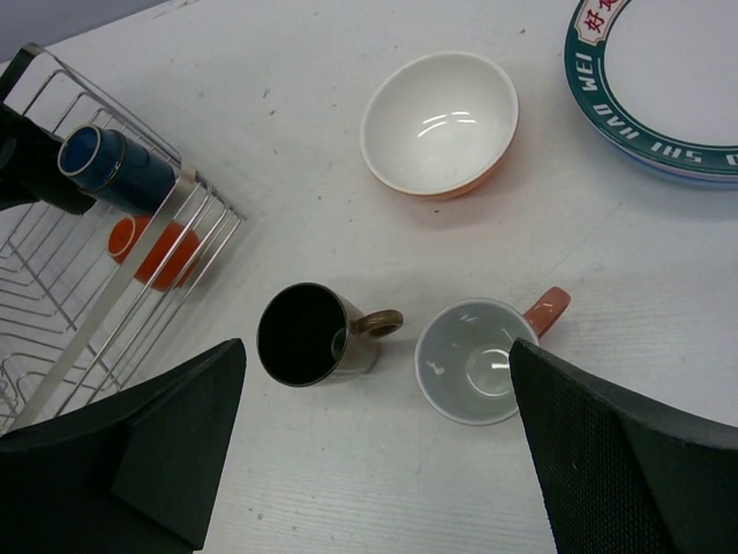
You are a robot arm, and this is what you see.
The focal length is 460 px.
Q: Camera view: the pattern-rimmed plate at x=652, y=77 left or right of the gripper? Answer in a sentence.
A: The pattern-rimmed plate lies to the gripper's right.
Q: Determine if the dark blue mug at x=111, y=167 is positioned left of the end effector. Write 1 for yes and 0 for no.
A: 1
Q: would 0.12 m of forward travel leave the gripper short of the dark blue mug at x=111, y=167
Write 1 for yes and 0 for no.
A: 1
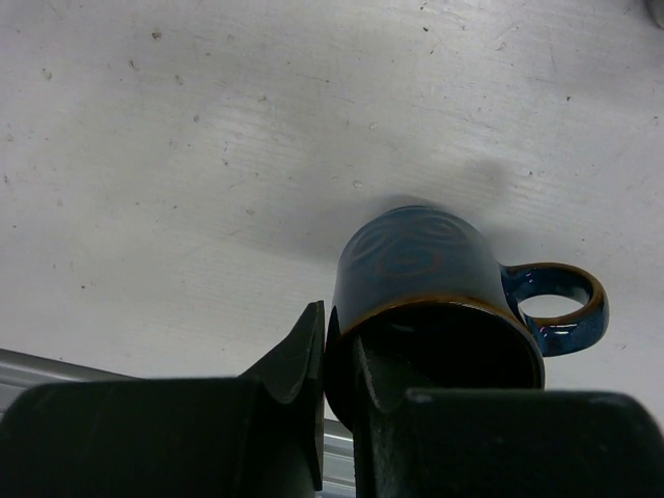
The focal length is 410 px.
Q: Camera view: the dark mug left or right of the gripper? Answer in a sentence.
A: The dark mug lies to the gripper's right.
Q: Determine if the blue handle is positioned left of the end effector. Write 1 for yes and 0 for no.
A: 0
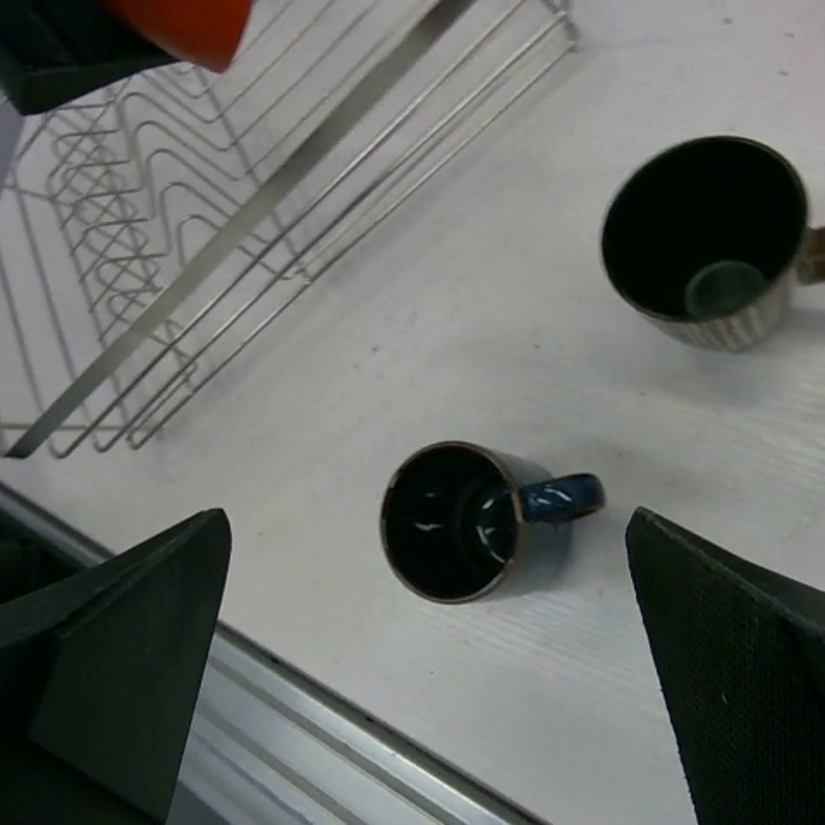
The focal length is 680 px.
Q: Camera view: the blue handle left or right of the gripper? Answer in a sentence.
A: The blue handle lies to the gripper's right.
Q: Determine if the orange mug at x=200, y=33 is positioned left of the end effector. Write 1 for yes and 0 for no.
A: 1
